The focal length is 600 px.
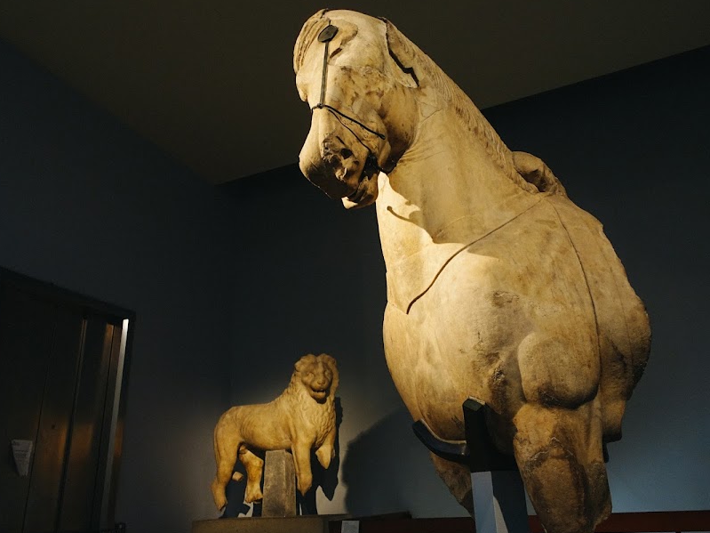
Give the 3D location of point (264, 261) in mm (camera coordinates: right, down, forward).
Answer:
(-662, -38, 4402)

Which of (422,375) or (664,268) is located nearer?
(422,375)

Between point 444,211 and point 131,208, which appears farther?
point 131,208

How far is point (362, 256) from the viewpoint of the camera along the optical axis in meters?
3.96

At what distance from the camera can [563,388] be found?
1.08m

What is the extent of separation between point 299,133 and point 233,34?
0.86 m

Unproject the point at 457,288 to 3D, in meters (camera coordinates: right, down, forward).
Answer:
(0.19, 0.04, 1.12)

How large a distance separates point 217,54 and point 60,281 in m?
1.41

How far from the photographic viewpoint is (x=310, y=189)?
14.5 feet

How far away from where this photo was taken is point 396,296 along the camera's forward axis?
1.26 m

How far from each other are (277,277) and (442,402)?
322 cm

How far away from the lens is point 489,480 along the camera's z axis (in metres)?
1.13

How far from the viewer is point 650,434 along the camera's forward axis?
2847 mm

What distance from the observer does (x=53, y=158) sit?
3.15 metres

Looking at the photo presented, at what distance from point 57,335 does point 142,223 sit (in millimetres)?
901

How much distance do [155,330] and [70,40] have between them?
5.31 feet

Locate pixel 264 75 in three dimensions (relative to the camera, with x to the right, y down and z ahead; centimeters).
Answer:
(-50, -105, 333)

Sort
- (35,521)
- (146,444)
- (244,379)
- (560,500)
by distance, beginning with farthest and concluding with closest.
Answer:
(244,379) → (146,444) → (35,521) → (560,500)

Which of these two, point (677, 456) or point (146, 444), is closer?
point (677, 456)

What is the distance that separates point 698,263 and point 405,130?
2.45 metres

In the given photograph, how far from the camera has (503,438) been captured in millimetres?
1134

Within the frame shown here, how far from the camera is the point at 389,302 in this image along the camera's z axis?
1.32 metres

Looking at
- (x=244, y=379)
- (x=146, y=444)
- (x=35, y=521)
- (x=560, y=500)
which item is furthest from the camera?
(x=244, y=379)
